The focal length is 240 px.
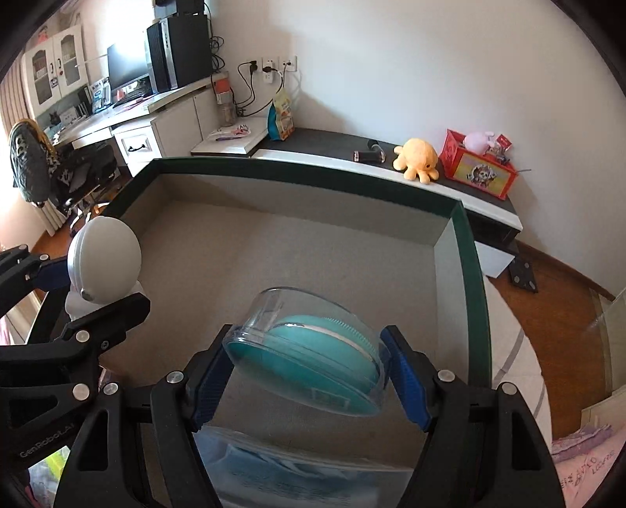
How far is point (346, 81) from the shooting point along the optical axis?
828 mm

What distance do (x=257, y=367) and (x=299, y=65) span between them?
47.27 inches

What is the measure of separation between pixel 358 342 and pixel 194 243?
0.164 meters

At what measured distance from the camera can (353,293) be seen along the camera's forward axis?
168 millimetres

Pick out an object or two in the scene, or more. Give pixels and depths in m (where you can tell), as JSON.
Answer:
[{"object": "clear plastic box", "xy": [305, 468]}, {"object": "white desk", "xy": [156, 117], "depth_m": 0.639}, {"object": "astronaut", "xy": [104, 260], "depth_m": 0.079}, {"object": "clear round case", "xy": [309, 351]}]

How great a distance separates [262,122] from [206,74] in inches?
15.82

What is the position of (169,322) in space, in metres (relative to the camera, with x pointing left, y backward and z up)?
(0.100, -0.150, -0.039)

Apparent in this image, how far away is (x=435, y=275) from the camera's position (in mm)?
177

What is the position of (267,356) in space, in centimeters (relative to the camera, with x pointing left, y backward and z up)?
(1.6, -8.6, -3.4)

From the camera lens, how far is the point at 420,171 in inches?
31.36

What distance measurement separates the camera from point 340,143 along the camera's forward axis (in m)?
0.959

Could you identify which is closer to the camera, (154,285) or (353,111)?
(154,285)

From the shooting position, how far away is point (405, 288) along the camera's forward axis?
0.171 m

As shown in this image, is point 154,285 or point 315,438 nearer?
point 315,438

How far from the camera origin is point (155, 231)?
20.0 centimetres

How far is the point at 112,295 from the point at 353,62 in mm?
1155

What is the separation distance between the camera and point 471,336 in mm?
104

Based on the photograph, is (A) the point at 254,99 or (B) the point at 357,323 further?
(A) the point at 254,99
